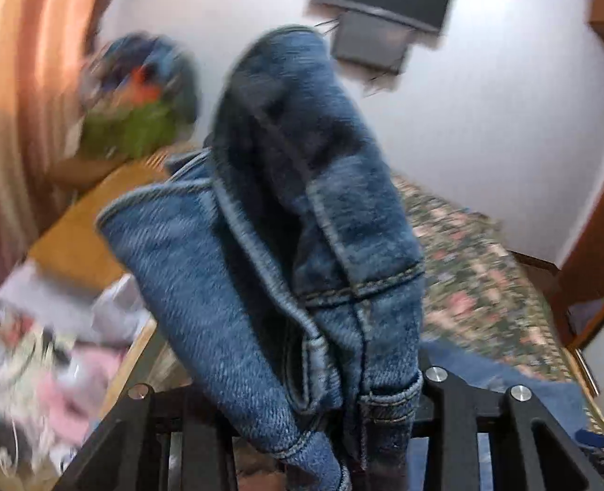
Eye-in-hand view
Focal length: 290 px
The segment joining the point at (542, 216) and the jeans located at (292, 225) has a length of 8.1 feet.
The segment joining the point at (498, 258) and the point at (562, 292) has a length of 6.3 feet.
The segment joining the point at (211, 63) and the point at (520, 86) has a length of 6.3 feet.
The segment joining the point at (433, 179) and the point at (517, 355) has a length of 4.9 feet.
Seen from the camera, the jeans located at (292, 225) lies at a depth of 0.2 feet.
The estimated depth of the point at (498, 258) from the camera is 2.0 feet.
